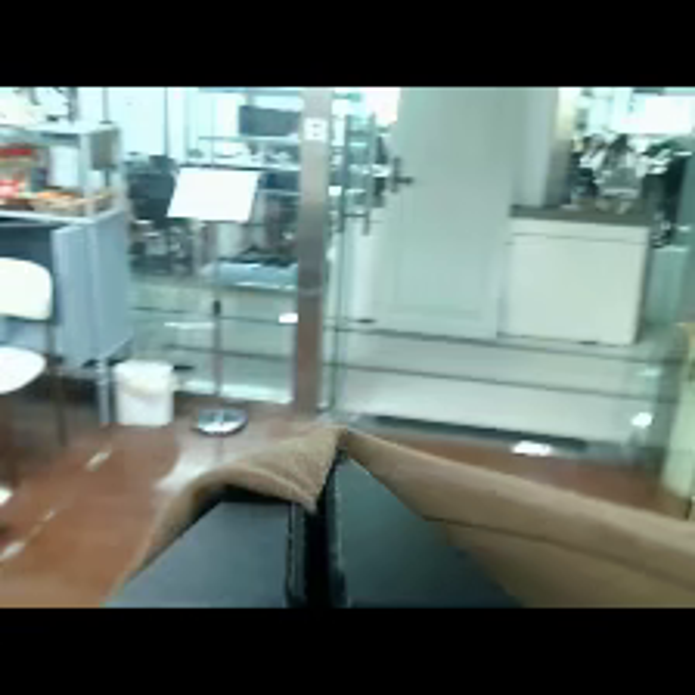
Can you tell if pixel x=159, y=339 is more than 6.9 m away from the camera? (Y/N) N
